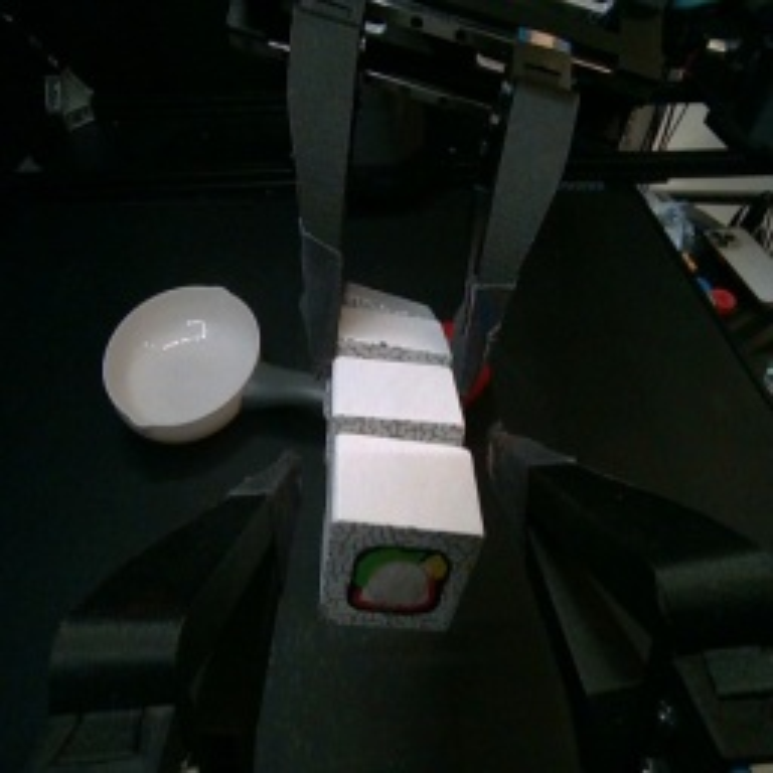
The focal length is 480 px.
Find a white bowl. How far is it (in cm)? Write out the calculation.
Position in the image: (179, 369)
Endpoints: (181, 288), (181, 442)
Span in the image = 442 - 288 = 154 px
Real span ≈ 11.4 cm
Distance = focal length · real span / span in the image = 480 · 11.4 / 154 = 35.5 cm
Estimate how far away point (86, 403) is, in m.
0.372
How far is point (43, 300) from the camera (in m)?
0.440
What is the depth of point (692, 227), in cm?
77.0
